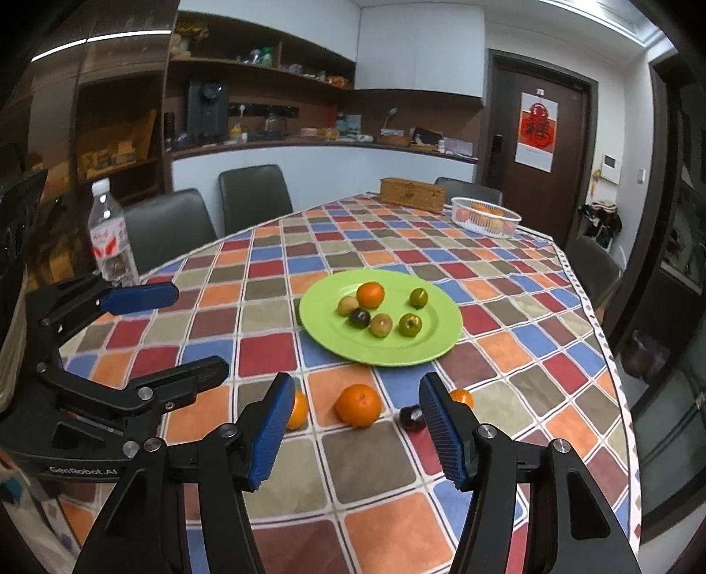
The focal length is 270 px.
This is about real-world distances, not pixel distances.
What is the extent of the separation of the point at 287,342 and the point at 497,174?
242.2 centimetres

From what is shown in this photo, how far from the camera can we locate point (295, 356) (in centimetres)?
30.8

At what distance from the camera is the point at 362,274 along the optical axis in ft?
1.478

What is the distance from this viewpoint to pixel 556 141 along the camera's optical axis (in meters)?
1.536

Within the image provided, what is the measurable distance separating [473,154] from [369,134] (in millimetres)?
943

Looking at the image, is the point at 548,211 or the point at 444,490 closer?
the point at 444,490

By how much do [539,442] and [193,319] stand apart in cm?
47.2

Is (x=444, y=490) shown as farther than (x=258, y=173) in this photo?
No

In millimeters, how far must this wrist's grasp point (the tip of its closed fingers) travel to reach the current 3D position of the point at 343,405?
113

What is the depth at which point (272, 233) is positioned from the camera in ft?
2.180

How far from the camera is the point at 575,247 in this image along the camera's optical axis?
68.3 centimetres

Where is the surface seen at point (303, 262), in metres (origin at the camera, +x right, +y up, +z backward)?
(-0.104, 0.082, -0.521)

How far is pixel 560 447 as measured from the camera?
6.1 cm

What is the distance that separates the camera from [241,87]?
1.217 m

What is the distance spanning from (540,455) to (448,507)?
0.153 metres

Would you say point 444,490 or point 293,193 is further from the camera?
point 293,193

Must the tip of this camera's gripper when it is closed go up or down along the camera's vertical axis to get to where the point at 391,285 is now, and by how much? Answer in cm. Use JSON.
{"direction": "up", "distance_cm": 6.7}

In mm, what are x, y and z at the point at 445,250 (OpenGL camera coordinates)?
(214, 131, -633)

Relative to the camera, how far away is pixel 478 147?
177.7 cm

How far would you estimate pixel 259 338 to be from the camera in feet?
1.076

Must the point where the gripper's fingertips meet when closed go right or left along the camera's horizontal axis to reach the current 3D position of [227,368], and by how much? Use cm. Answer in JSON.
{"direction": "left", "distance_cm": 6.8}

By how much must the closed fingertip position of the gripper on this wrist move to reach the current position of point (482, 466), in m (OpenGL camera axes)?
(0.037, -0.012, 0.064)

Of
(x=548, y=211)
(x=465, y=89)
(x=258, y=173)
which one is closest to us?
(x=258, y=173)

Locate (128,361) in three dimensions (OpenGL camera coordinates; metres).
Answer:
(-0.303, -0.076, -0.259)

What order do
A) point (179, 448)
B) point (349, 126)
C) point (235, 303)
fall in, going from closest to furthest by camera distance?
point (179, 448) < point (235, 303) < point (349, 126)

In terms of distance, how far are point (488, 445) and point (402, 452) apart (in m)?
0.168

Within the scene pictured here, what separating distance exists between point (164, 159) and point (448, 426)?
126.1cm
